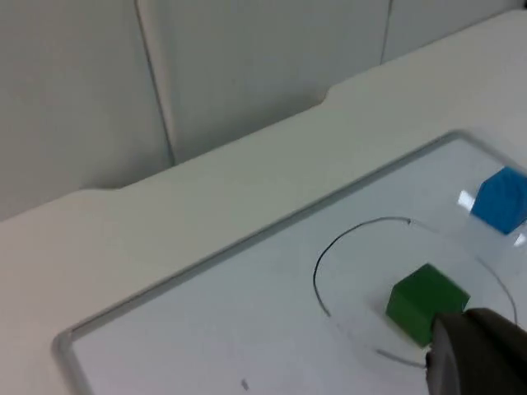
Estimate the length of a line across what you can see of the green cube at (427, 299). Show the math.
Real size ≈ 6.5 cm
Endpoints: (400, 326), (448, 279)
Size in pixels = sqrt((448 - 400)^2 + (326 - 279)^2) = 67 px
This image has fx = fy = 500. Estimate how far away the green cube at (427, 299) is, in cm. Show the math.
Depth = focal length * real size / size in pixels = 500 * 6.5 / 67 = 48.5 cm
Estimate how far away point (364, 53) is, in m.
0.83
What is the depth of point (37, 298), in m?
0.54
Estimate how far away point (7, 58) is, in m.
0.52
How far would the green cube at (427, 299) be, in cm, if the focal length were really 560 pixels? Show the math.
Depth = focal length * real size / size in pixels = 560 * 6.5 / 67 = 54.3 cm
